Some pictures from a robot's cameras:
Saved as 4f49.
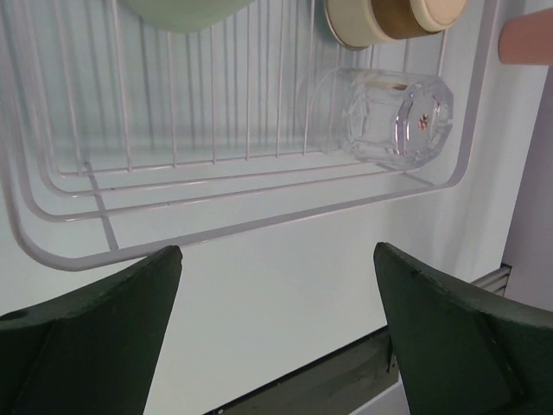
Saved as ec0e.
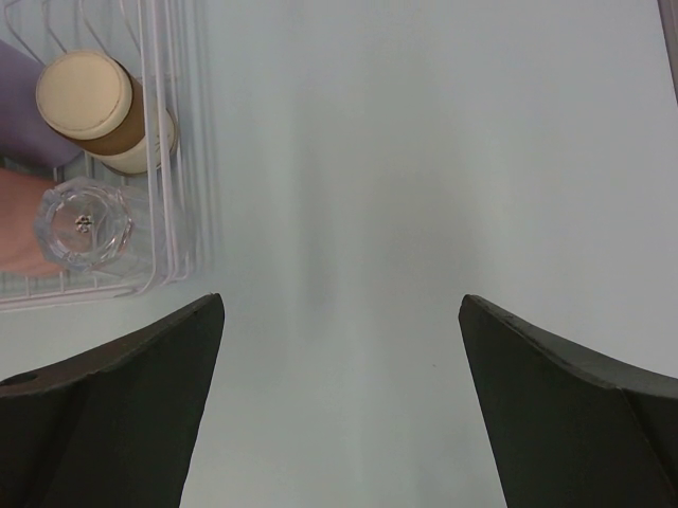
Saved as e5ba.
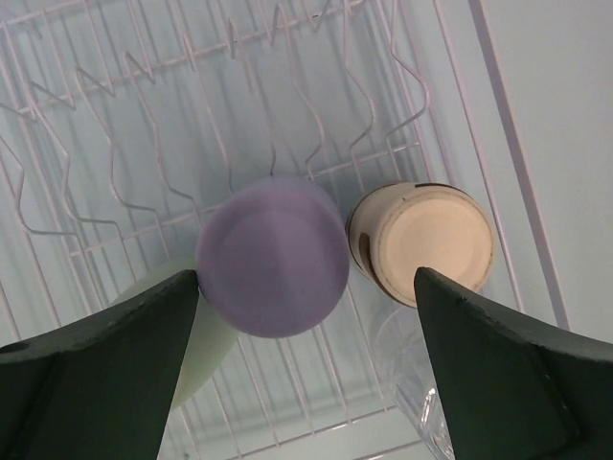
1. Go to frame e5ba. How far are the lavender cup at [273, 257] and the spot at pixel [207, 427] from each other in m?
0.235
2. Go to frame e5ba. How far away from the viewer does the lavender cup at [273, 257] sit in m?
0.147
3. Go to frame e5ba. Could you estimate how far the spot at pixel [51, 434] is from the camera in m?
0.070
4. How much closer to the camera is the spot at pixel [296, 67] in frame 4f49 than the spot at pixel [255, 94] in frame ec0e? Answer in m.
0.099
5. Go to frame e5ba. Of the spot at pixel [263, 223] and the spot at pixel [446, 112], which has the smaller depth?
spot at pixel [263, 223]
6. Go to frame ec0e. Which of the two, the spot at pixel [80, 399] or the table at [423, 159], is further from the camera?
table at [423, 159]
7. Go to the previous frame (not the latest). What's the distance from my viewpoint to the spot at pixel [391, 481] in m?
0.360
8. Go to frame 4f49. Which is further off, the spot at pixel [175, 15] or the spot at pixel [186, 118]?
spot at pixel [186, 118]
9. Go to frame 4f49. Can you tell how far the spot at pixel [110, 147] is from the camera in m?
0.231
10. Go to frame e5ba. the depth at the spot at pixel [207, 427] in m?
0.310
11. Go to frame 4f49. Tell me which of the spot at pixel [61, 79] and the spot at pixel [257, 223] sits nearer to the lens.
spot at pixel [257, 223]
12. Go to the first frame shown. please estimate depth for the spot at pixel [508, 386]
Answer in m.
0.063
